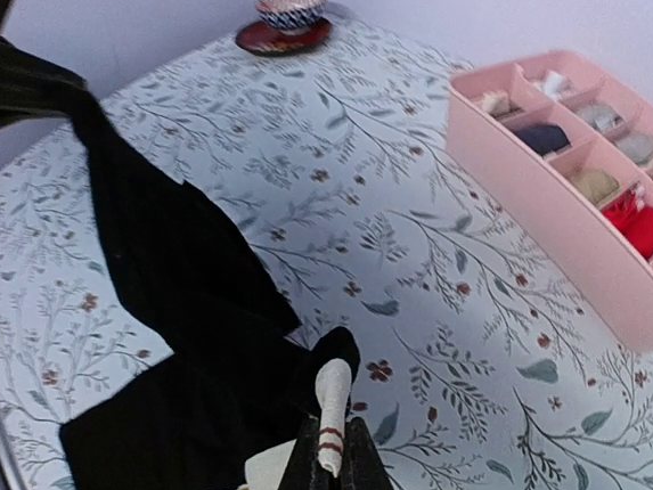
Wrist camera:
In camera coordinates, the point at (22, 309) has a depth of 29.8cm.
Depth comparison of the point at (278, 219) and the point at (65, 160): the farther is the point at (65, 160).
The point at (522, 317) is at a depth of 27.3cm.
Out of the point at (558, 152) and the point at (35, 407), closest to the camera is the point at (35, 407).
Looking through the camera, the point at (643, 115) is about 32.2cm away.
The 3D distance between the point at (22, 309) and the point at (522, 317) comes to 45.3cm.
